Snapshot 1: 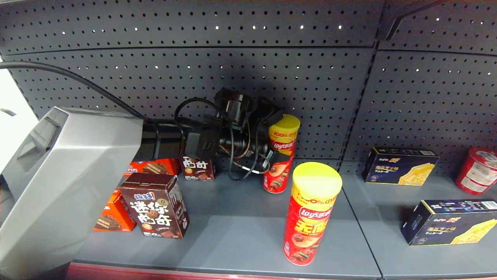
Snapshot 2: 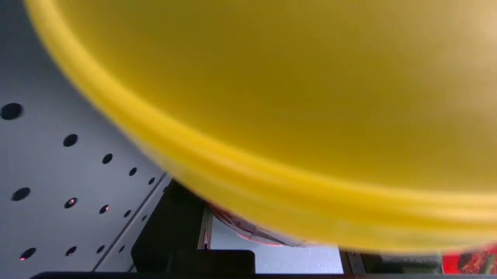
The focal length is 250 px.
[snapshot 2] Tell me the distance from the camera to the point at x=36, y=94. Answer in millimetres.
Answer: Approximately 80 mm
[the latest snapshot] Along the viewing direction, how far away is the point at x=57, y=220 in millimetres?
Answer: Approximately 115 mm
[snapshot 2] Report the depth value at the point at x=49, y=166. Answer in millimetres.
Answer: Approximately 97 mm
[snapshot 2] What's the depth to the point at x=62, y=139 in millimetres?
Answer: Approximately 96 mm
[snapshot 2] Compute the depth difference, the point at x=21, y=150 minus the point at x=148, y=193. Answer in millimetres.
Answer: Approximately -88 mm
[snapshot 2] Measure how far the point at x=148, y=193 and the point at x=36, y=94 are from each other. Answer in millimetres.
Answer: Approximately 105 mm
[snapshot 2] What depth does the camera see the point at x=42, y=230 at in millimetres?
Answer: Approximately 110 mm
